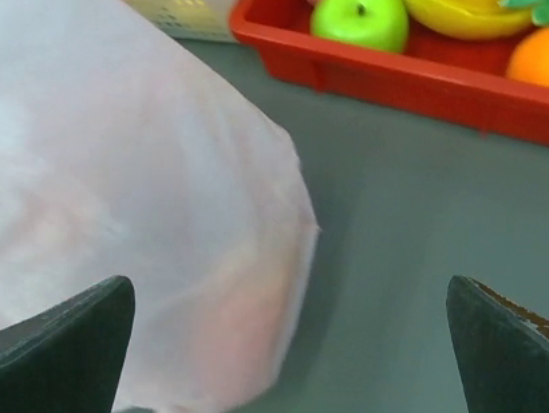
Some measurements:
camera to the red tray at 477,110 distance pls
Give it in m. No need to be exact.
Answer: roughly 0.39 m
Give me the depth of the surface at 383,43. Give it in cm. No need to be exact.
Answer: roughly 41 cm
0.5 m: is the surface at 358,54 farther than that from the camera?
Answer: no
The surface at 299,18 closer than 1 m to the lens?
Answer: yes
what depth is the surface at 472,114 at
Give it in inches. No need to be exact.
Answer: roughly 16 in
